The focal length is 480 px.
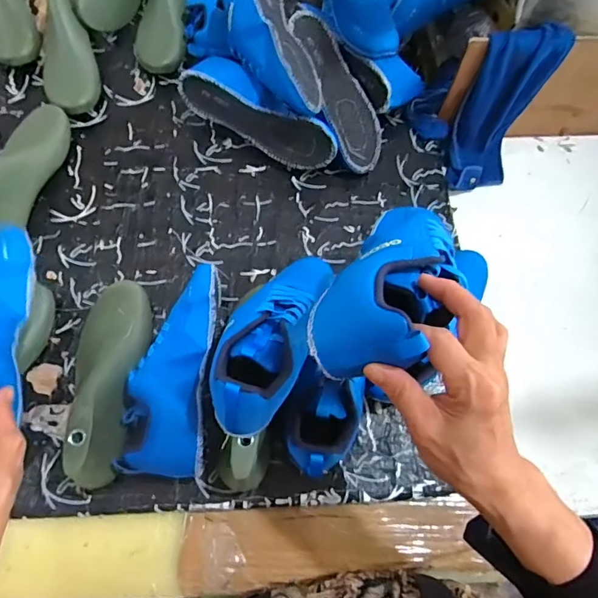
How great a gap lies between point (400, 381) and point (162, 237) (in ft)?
1.42

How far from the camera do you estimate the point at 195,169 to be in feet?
2.22

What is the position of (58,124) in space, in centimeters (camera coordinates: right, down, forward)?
(-33.7, -24.3, 66.5)

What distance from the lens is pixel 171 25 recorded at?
0.71 metres

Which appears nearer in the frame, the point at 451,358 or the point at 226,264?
the point at 451,358

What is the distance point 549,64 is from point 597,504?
542mm

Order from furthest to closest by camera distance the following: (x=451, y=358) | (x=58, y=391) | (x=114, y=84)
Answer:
(x=114, y=84) > (x=58, y=391) > (x=451, y=358)

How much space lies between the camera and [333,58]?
669 millimetres

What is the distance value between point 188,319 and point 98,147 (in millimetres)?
343

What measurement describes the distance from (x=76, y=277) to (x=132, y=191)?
14.1cm

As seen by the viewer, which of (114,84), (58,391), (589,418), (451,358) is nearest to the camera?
(451,358)

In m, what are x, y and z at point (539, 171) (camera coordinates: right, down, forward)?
(0.374, -0.199, 0.739)

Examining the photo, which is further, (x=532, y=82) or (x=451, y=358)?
(x=532, y=82)

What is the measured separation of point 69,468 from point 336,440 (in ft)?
0.85

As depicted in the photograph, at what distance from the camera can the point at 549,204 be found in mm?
734

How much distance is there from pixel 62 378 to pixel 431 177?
554 mm

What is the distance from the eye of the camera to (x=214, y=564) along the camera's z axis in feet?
1.65

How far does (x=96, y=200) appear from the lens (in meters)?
0.66

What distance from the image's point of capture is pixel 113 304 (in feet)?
1.83

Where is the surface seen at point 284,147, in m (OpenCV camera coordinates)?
(-0.020, -0.209, 0.655)

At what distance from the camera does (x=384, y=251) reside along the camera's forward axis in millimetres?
340

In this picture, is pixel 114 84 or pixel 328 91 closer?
pixel 328 91

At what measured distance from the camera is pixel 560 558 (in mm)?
289
